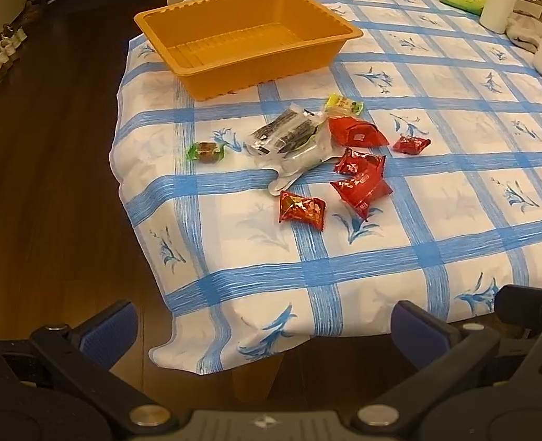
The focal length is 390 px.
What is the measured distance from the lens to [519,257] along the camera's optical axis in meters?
0.37

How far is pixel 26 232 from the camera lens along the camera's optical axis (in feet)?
3.92

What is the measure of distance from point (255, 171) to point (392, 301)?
0.633ft

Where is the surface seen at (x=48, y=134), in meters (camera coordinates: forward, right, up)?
(1.491, -0.980, 0.375)

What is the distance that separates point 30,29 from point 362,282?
2857 mm

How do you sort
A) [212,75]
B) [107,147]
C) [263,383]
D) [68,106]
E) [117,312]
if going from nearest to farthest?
[117,312] < [212,75] < [263,383] < [107,147] < [68,106]

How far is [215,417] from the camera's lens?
0.198ft

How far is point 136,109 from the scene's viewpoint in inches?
18.56

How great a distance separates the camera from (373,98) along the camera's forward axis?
0.51 metres

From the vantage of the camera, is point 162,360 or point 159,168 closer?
point 162,360

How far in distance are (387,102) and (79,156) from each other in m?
1.31

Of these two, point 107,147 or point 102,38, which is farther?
point 102,38

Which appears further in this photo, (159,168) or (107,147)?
(107,147)

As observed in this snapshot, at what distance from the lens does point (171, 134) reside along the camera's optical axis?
0.44 metres

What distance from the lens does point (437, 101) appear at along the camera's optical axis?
517mm

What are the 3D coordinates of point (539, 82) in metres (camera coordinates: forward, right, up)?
(0.602, 0.533, 0.267)

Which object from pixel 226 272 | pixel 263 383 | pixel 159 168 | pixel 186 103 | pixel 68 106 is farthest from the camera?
pixel 68 106

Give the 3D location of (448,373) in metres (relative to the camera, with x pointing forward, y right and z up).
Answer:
(0.072, 0.038, -0.033)

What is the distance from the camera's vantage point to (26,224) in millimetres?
1217

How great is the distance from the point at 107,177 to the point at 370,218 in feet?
3.98

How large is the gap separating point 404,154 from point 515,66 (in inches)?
17.34

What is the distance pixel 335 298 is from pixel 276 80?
323mm

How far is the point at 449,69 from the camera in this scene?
0.58m
